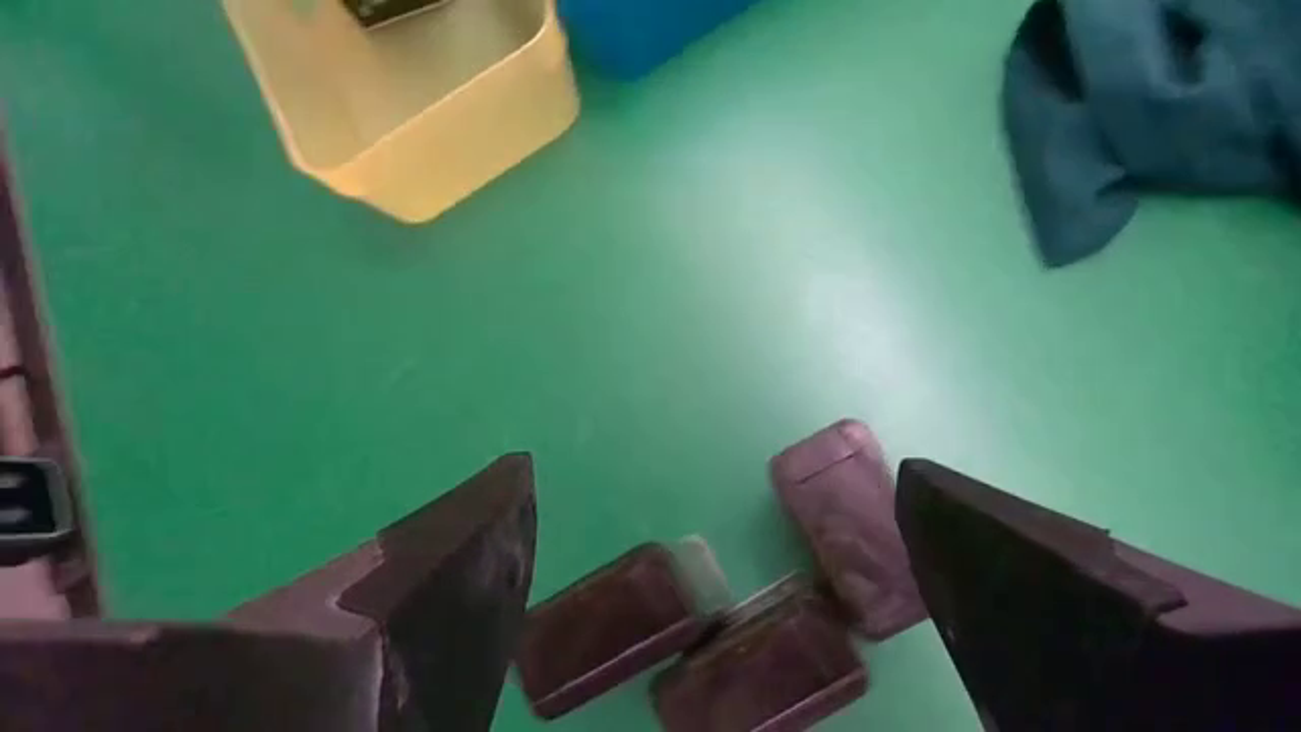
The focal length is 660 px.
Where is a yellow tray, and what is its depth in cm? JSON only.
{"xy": [458, 64], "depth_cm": 35.5}
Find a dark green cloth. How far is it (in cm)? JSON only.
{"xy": [1149, 82], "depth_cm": 24.3}
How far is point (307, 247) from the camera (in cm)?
35.0
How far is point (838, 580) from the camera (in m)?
0.183
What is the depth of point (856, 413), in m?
0.272
